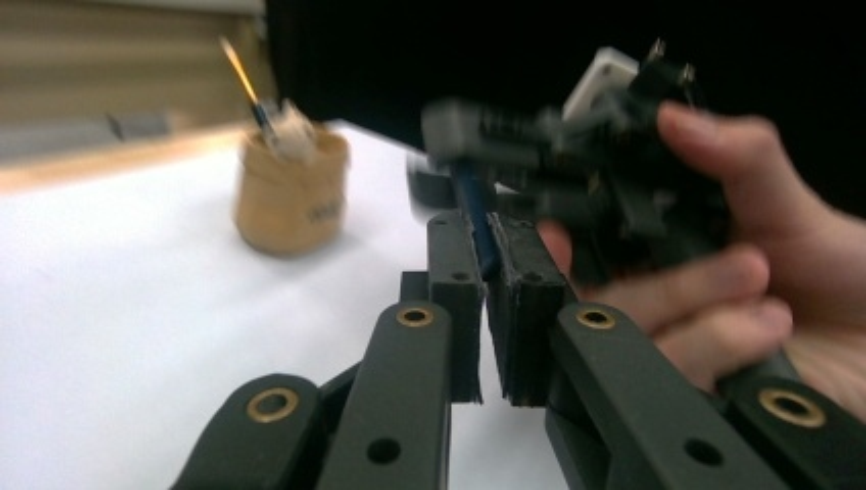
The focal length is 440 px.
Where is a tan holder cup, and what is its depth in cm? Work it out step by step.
Location: (291, 209)
Endpoints: (239, 185), (343, 193)
Span in the image = sqrt((343 - 239)^2 + (193 - 185)^2) = 104 px
True span: about 7.3 cm
Depth = focal length * true span / span in the image = 440 * 7.3 / 104 = 30.9 cm
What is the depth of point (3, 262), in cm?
27.0
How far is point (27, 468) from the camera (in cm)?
17.4
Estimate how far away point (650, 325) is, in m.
0.167
